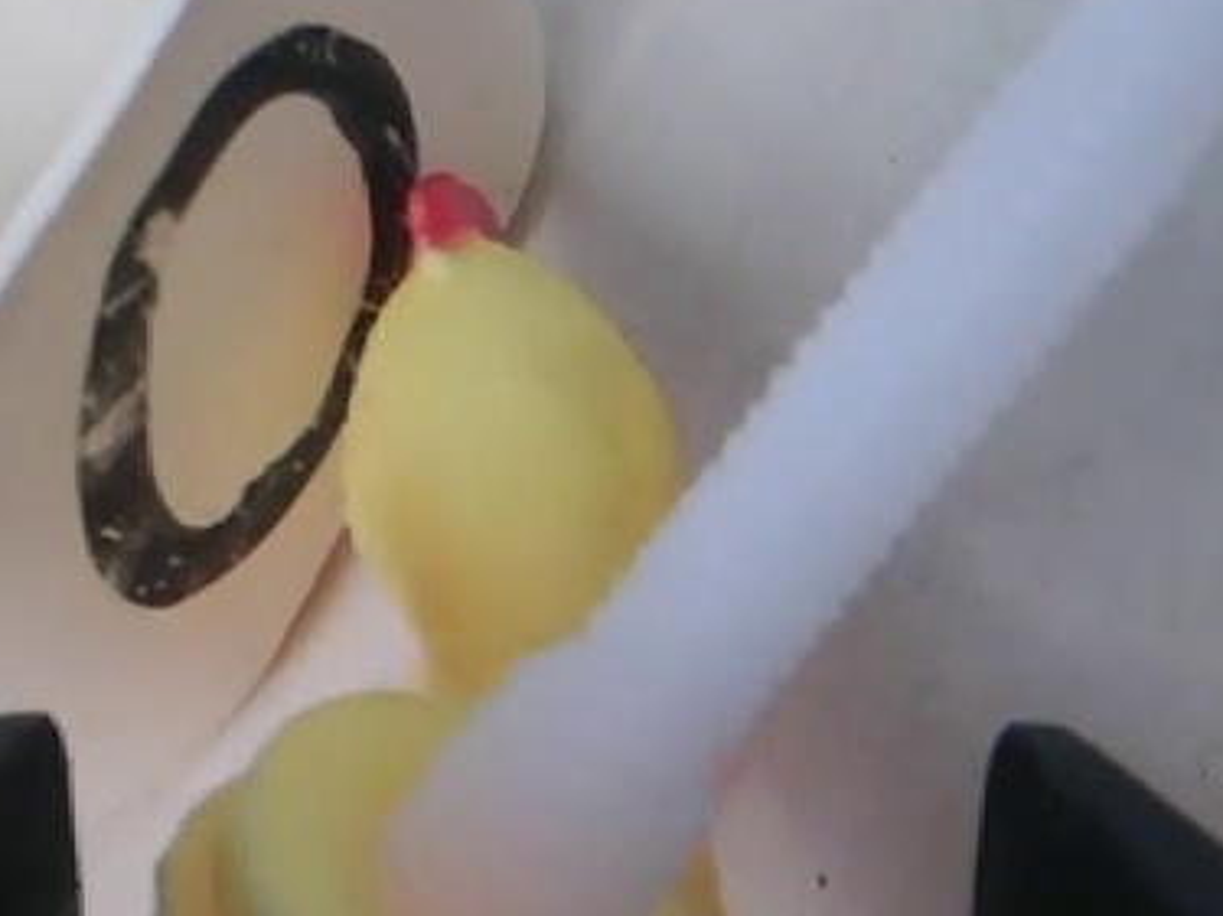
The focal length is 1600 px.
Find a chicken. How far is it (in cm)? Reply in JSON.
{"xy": [513, 467], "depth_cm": 16.7}
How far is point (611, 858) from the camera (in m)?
0.10
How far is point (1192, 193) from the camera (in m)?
0.21
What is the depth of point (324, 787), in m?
0.10
